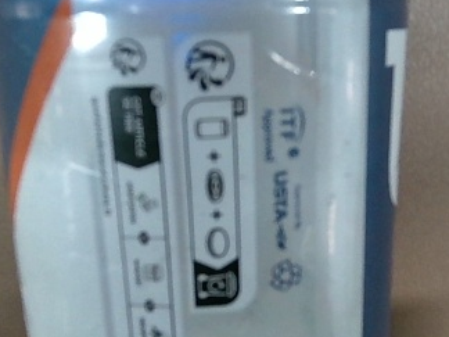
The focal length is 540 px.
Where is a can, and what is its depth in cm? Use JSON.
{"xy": [197, 10], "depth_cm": 7.1}
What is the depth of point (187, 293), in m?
0.079
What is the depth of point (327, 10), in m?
0.076
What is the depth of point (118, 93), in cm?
7.2
